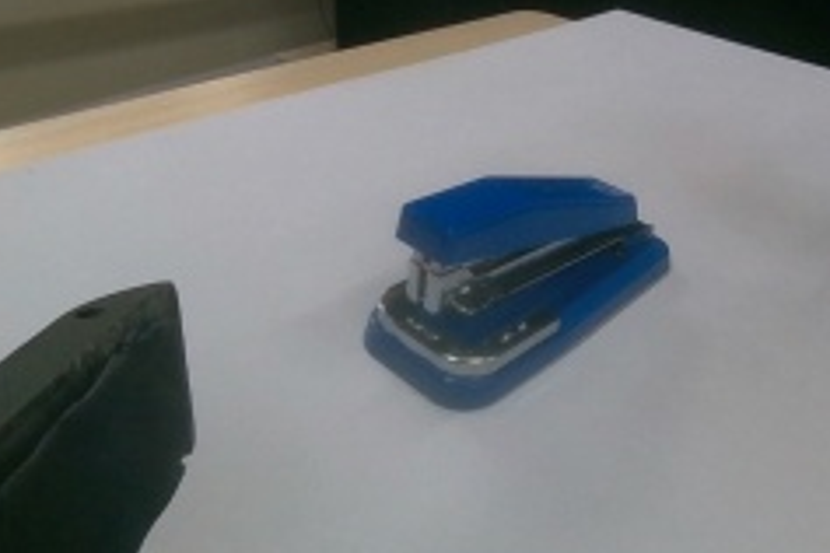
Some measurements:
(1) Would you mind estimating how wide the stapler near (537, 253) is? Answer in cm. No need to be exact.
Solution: approx. 7 centimetres
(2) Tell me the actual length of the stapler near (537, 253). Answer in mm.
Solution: approx. 109 millimetres
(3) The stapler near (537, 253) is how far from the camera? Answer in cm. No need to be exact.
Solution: approx. 28 centimetres
